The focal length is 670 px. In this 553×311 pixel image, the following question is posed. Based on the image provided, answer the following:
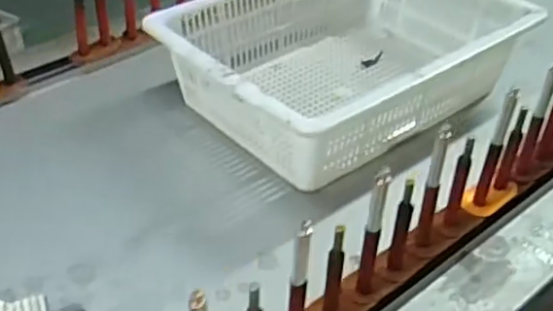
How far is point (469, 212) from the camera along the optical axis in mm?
832

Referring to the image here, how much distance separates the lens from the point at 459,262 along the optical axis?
796 mm

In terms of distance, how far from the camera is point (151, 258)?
788 millimetres

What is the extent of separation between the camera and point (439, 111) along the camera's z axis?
101.1 centimetres

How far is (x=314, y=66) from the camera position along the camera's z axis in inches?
45.19

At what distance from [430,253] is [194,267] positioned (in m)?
0.28

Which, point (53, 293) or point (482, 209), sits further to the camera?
point (482, 209)

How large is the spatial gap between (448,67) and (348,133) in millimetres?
169

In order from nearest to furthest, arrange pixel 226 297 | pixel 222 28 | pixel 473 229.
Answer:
pixel 226 297, pixel 473 229, pixel 222 28

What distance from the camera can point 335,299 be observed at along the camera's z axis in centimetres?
67.7

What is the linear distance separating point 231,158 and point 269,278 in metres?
0.23

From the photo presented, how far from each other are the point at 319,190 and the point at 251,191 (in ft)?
0.30

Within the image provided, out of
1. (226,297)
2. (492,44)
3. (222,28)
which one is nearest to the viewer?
(226,297)

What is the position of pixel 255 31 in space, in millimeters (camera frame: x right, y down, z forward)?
(-35, -205, 1130)

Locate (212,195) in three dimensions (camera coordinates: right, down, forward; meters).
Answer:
(-0.084, 0.053, 0.874)

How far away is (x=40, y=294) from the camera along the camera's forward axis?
2.398 ft

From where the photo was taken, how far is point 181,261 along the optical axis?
784 millimetres

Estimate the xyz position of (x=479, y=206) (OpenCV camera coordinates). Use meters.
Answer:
(0.256, 0.065, 0.837)

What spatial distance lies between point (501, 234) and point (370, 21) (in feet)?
1.87

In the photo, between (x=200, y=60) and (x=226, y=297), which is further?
(x=200, y=60)

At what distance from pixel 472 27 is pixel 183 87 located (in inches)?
19.29

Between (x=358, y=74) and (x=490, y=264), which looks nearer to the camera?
(x=490, y=264)

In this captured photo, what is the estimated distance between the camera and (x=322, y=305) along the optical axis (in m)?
0.70
